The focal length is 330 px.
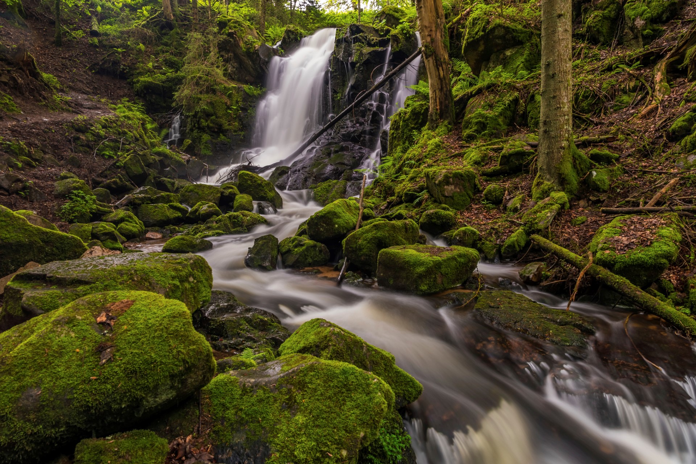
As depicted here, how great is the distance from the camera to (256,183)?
1316 cm

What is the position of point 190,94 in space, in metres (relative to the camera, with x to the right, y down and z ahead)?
(-9.68, -8.49, 20.05)

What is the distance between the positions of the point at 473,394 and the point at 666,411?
170cm

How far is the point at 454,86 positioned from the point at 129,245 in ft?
38.1

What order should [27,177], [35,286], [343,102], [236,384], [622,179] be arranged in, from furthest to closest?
1. [343,102]
2. [27,177]
3. [622,179]
4. [35,286]
5. [236,384]

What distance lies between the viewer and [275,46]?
83.0ft

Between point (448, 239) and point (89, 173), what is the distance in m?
12.6

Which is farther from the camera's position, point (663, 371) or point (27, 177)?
point (27, 177)

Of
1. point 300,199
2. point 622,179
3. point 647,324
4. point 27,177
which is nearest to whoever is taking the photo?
point 647,324

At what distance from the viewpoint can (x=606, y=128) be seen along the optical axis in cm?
741

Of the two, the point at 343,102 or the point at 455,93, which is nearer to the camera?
the point at 455,93

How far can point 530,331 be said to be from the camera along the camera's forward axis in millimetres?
4012

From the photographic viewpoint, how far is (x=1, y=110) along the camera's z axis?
11789 millimetres

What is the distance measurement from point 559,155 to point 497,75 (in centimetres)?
468

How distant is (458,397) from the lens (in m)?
3.34

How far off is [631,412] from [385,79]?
1068cm

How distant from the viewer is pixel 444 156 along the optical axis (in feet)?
30.6

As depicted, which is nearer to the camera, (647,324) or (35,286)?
(35,286)

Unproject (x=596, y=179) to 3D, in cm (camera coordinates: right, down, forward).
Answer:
(472, -99, 619)

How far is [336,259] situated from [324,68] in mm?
18036

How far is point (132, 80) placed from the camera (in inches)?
862

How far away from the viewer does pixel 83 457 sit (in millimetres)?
1547

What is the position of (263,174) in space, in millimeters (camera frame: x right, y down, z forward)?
(-4498, -3072, 17297)
